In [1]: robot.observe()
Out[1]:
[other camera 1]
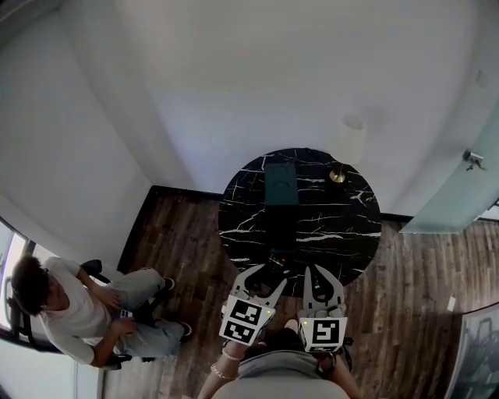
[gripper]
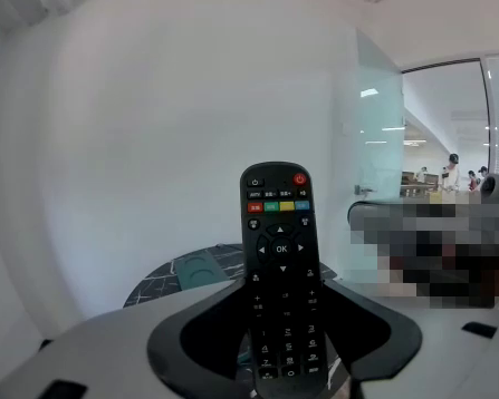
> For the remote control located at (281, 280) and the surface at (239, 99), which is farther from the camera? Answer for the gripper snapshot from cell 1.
the surface at (239, 99)
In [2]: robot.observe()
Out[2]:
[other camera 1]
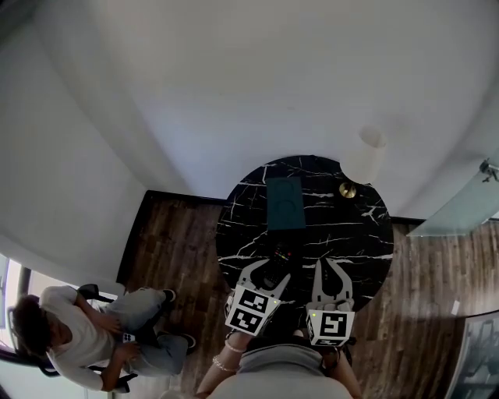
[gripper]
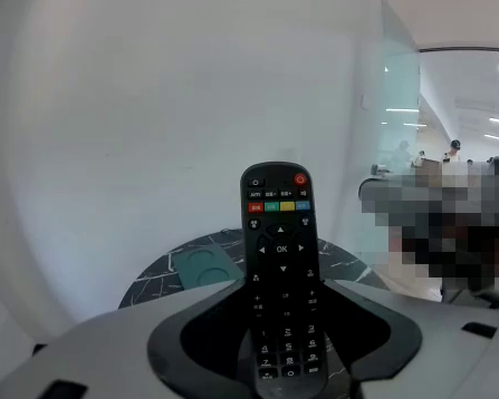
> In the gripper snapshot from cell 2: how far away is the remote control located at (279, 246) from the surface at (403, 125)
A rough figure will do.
1518 millimetres
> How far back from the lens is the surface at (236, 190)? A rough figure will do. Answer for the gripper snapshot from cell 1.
844 millimetres
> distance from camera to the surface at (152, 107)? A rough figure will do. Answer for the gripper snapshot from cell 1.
651 millimetres
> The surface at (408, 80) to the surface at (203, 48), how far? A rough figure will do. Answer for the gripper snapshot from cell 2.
1470 millimetres
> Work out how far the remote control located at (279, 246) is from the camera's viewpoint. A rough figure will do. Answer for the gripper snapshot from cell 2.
94 millimetres
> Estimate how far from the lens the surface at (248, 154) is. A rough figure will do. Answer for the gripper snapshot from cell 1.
825 millimetres
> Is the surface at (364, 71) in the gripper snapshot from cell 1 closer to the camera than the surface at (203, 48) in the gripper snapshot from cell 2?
no
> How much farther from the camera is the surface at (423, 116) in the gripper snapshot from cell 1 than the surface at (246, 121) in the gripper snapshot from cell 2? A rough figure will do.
1005 millimetres
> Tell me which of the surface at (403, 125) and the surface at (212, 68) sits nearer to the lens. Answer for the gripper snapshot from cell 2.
the surface at (212, 68)
